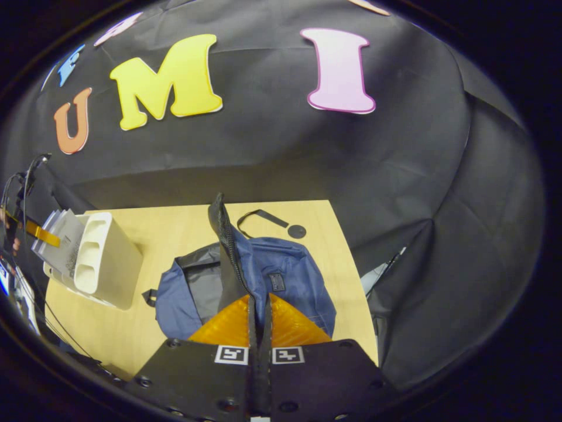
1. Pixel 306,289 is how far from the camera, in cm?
about 39.7 centimeters
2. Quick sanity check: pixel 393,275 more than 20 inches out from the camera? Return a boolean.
true
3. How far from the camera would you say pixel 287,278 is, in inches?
about 17.0 inches
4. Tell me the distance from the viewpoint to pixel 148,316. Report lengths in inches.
about 13.4 inches
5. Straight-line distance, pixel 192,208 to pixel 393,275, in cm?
about 111.0 centimeters
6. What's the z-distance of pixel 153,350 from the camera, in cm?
about 26.5 centimeters
